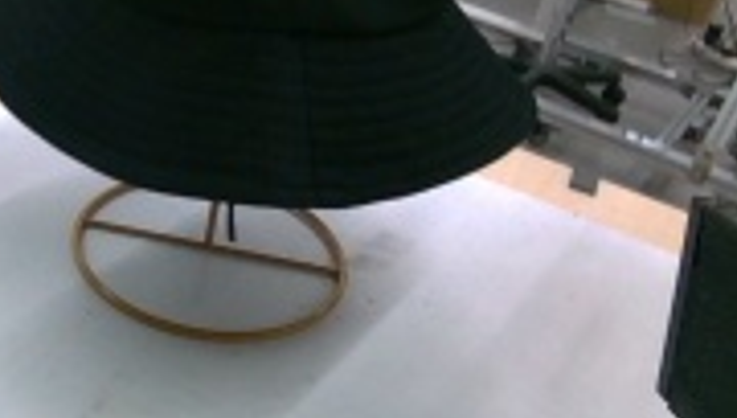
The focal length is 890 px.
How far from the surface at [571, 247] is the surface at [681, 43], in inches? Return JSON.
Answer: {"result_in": 109.5}
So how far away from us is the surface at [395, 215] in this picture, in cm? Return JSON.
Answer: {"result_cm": 59.2}
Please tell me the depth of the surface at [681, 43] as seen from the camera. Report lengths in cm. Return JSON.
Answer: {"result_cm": 318.4}
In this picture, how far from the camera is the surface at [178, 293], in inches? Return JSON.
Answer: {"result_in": 18.4}
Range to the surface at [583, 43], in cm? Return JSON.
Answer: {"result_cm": 275.3}
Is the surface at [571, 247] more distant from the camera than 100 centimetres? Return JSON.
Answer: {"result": false}
